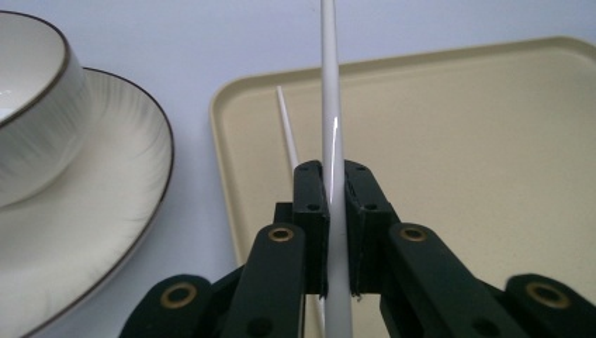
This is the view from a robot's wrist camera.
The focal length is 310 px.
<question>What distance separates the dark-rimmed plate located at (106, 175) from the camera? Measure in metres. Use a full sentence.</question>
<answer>Measured from the camera, the dark-rimmed plate located at (106, 175) is 0.183 metres away.</answer>
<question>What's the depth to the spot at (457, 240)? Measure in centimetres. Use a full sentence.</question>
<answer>The distance from the camera to the spot at (457, 240) is 17.7 centimetres.</answer>
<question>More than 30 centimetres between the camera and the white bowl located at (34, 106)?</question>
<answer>No.</answer>
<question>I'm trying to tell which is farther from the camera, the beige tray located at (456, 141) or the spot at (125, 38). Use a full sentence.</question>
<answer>Depth comparison of the beige tray located at (456, 141) and the spot at (125, 38): the farther is the spot at (125, 38).</answer>
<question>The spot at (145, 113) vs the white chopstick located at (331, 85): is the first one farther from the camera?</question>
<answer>Yes.</answer>
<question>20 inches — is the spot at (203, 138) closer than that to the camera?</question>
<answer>Yes.</answer>
